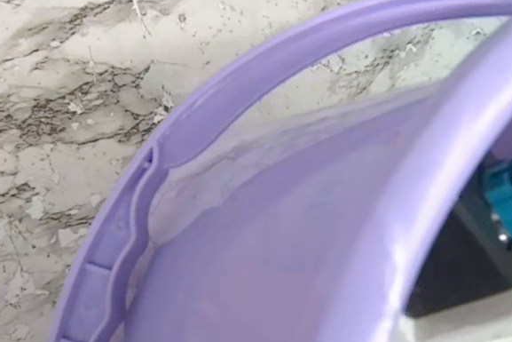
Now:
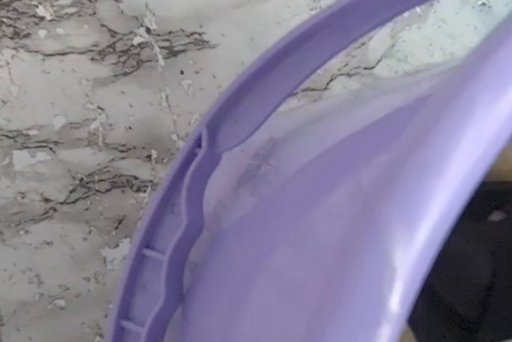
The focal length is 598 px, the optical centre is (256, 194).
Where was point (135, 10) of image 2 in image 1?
[153, 92]
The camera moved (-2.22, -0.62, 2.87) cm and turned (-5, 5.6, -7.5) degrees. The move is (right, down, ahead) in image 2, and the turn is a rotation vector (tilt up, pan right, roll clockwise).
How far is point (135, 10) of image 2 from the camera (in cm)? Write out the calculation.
In image 1: (153, 92)
Lens distortion: small, but non-square pixels can throw off triangulation
Estimated depth ~ 32.1 cm
